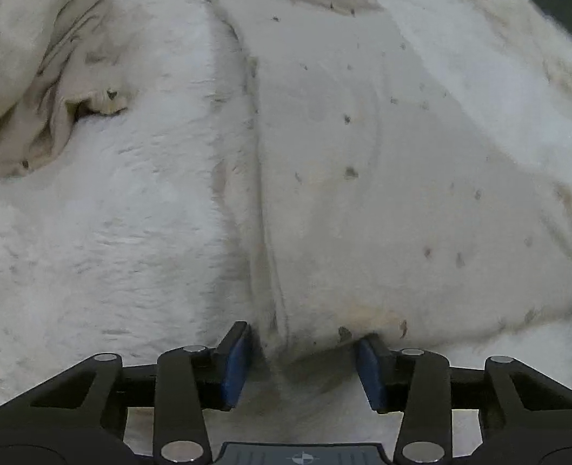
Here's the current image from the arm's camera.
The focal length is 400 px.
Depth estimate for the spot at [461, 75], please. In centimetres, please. Roughly 48.6 centimetres.
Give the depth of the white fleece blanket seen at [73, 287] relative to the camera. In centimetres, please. Roughly 14.8 centimetres.
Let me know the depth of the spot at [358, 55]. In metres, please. Roughly 0.322 metres.
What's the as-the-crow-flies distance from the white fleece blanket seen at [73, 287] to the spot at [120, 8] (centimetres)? Roughly 24.9 centimetres.
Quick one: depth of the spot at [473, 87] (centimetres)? Roughly 47.1 centimetres.
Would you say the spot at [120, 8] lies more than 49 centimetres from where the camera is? Nope.
